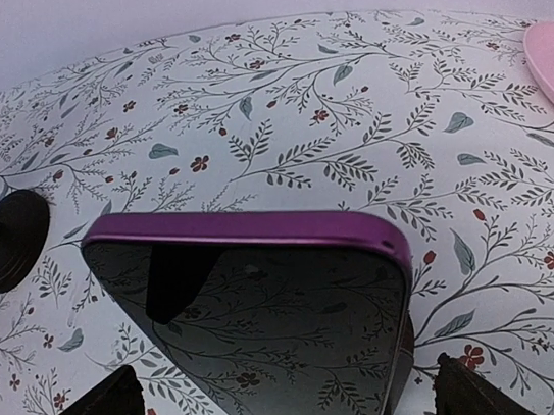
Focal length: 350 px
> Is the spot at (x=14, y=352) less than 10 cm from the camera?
No
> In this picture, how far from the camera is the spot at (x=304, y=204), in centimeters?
The depth is 24.1 cm.
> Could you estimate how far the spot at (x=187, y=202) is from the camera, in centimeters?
26.1 cm.
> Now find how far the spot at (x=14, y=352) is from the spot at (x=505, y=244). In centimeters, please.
Roughly 38.8 cm.
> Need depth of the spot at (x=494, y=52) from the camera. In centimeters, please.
Depth: 29.2 cm.
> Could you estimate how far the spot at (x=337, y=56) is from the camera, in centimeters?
Roughly 32.3 cm.
